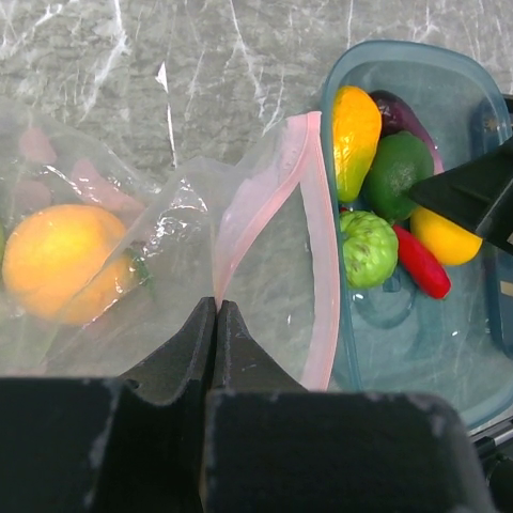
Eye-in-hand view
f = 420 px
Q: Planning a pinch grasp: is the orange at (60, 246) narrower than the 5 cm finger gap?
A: No.
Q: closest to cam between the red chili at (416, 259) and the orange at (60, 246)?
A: Closer: the orange
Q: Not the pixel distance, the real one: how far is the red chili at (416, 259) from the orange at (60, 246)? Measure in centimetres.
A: ~34 cm
